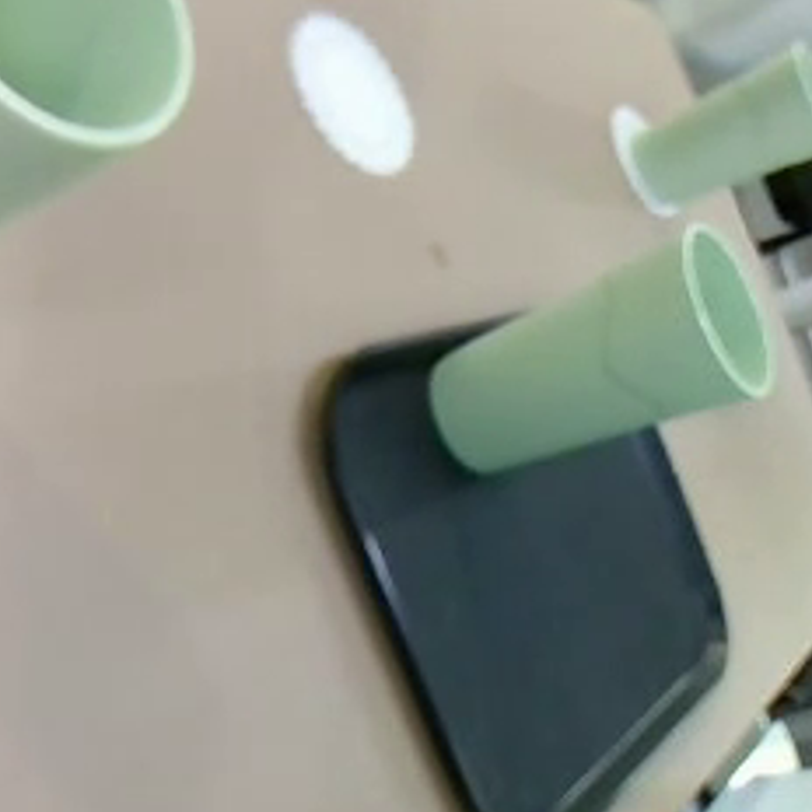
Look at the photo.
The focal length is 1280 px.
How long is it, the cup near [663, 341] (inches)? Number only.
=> 6.9
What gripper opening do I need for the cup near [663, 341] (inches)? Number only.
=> 2.8
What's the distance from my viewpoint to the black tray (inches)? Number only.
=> 27.3
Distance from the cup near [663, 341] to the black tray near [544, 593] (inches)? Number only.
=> 7.2
